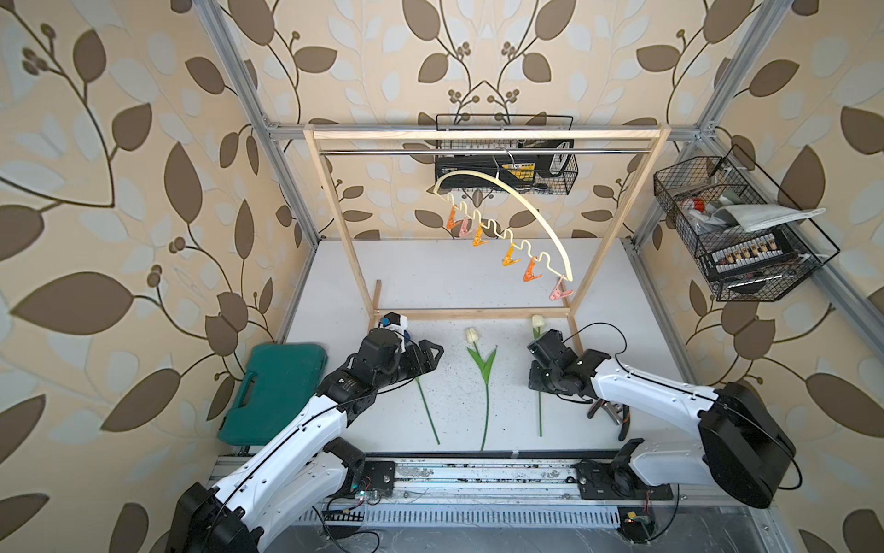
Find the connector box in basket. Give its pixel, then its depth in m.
(724, 260), 0.709 m
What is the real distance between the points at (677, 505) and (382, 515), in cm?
62.6
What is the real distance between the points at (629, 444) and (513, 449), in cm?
25.4
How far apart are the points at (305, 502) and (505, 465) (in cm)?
43.7
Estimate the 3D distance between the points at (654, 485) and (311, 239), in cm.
119.3
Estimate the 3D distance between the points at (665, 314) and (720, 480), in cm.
72.3
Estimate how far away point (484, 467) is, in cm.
77.6
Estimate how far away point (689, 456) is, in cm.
51.9
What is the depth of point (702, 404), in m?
0.46
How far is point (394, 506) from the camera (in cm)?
72.4
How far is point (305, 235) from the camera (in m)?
1.22
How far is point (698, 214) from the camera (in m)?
0.78
